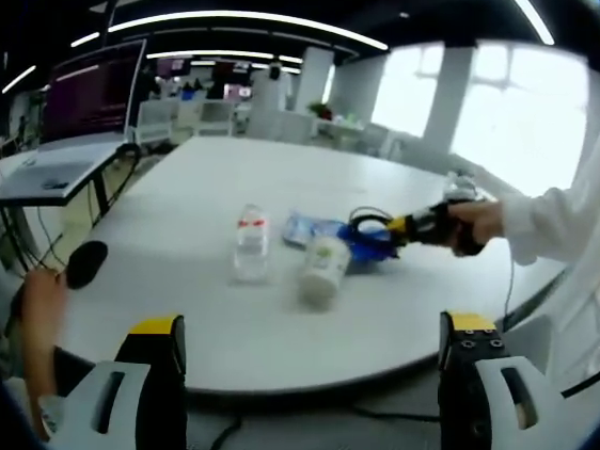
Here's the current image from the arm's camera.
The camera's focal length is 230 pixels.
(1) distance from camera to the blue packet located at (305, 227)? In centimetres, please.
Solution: 46.1cm
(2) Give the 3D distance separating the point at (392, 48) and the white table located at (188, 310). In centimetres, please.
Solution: 523.5cm
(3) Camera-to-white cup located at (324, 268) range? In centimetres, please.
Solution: 30.1cm
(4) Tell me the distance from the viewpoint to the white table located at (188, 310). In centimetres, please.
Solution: 25.6cm
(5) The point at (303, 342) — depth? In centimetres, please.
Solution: 25.3cm
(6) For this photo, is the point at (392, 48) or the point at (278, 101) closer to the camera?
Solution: The point at (278, 101)
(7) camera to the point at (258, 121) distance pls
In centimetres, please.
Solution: 141.6cm
